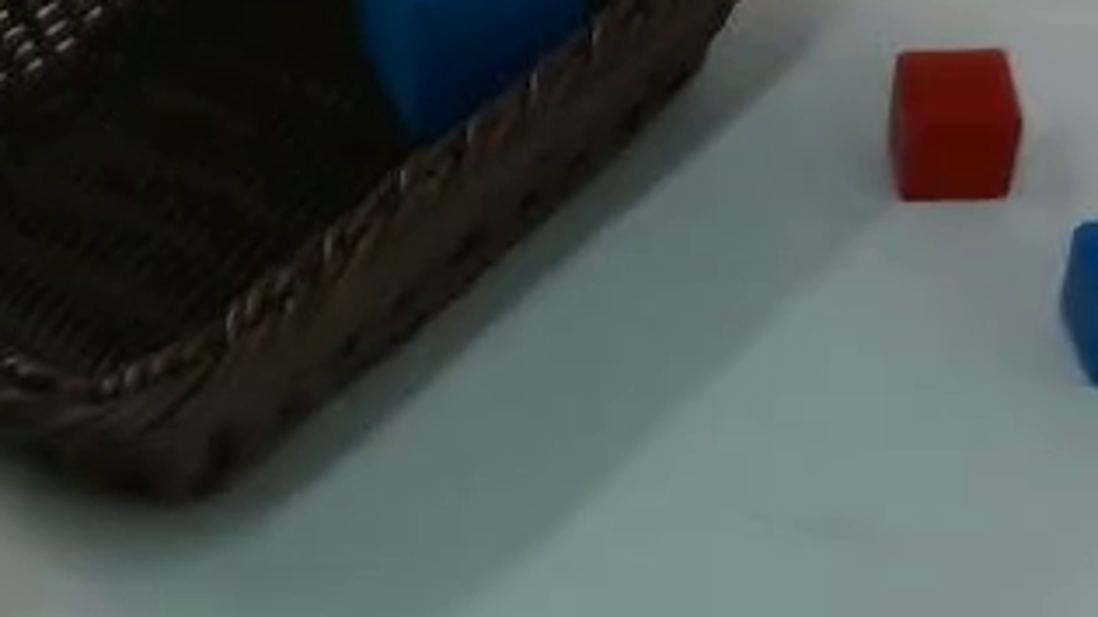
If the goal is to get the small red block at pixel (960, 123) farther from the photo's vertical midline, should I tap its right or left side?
left
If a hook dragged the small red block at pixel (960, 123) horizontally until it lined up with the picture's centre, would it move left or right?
left
